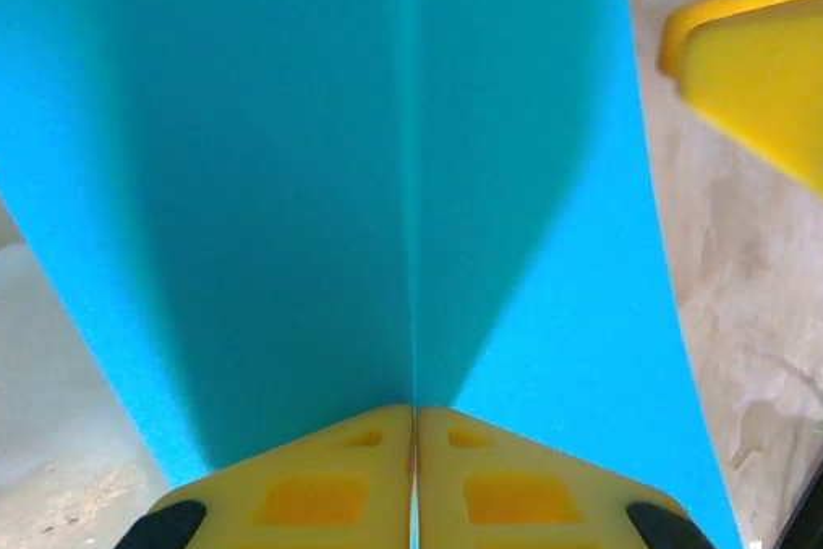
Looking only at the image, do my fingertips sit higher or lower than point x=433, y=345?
Lower

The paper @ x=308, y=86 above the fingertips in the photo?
Yes

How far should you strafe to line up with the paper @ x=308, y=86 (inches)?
Left 0.8 inches

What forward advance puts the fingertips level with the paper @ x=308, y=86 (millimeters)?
51 millimeters

